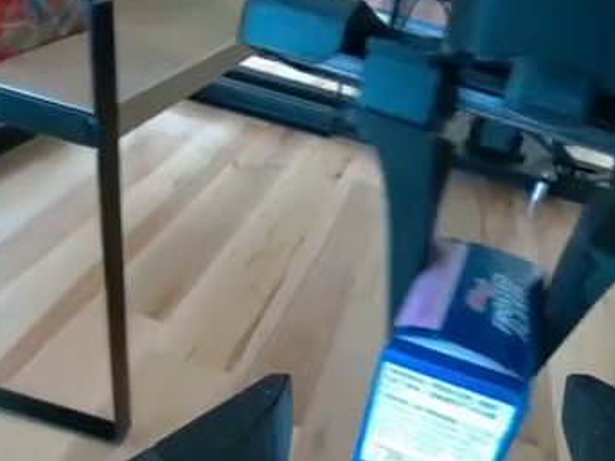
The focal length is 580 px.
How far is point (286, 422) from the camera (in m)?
0.100
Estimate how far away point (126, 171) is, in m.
0.445
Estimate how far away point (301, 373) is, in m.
0.315
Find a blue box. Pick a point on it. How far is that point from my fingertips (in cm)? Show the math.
Where the fingertips would meet: pixel (437, 403), depth ≈ 11.0 cm
Blue box: pixel (445, 415), depth ≈ 16.7 cm
Forward = object depth - fingertip depth = 16.7 - 11.0 = 5.7 cm
Right of the fingertips ≈ 0.7 cm
Down from the fingertips ≈ 1.3 cm
Distance = √(forward² + right² + down²) = √(5.7² + 0.7² + 1.3²) = 5.9 cm
